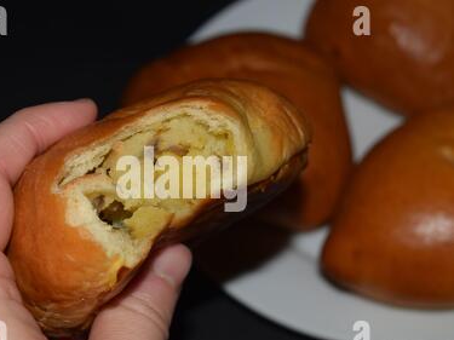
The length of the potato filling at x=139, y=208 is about 6 cm.
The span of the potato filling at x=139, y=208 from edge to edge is 3 cm.
